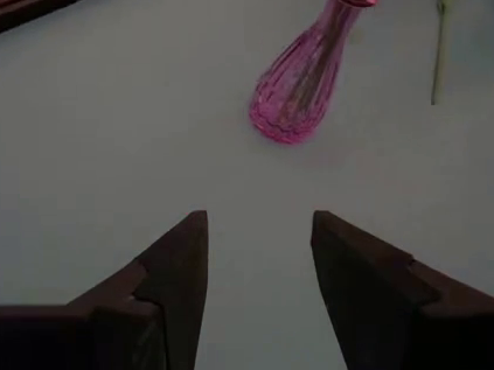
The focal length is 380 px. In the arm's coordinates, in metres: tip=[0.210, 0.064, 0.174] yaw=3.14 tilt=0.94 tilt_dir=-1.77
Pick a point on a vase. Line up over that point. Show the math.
Vase: pixel (301, 79)
Spot straight below the gripper: (174, 330)
Gap right in the picture ≈ 0.080 m
Gap up in the picture ≈ 0.179 m
Picture right, in the arm's axes = (cos(yaw), sin(yaw)) = (cos(3.14), sin(3.14)) = (-1.000, 0.002)
Picture up, in the arm's axes = (-sin(yaw), cos(yaw)) = (-0.002, -1.000)
Move = gap right * picture right + gap up * picture up = 0.080 * (-1.000, 0.002) + 0.179 * (-0.002, -1.000) = (-0.080, -0.179) m
New position = tip + move = (0.210, 0.064) + (-0.080, -0.179) = (0.130, -0.115) m
Length of the move = sqrt((-0.080)^2 + (-0.179)^2) = 0.196 m
Lined up before moving (within 0.02 m)? 0.196 >= 0.02, so no
